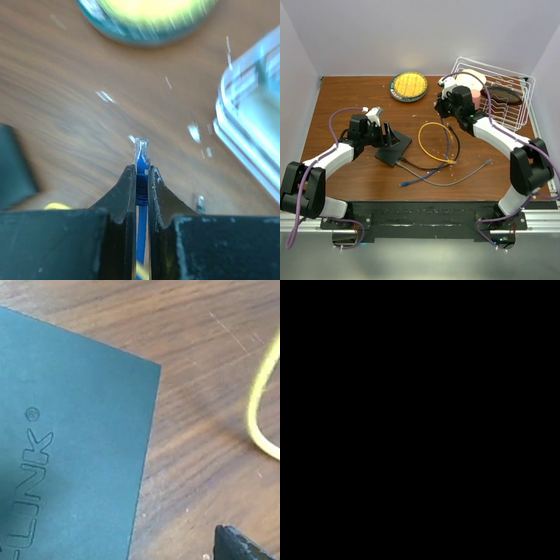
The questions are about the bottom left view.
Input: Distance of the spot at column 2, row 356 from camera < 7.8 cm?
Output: no
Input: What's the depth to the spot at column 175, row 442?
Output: 25.9 cm
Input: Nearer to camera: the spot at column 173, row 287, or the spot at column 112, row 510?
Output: the spot at column 112, row 510
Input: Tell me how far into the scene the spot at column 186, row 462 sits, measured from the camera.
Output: 26.3 cm
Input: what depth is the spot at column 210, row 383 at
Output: 27.4 cm
